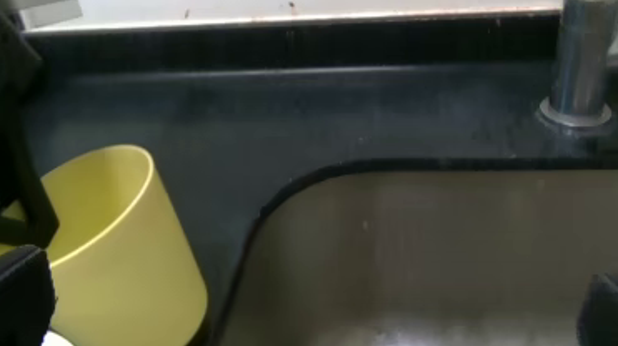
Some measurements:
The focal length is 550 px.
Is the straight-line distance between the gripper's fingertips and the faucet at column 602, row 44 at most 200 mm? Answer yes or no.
No.
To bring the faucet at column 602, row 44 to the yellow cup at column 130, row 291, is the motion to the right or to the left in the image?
Left.
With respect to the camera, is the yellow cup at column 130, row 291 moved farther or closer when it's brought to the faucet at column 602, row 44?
Farther.
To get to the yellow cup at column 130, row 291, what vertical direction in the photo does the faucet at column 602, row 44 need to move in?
Down.
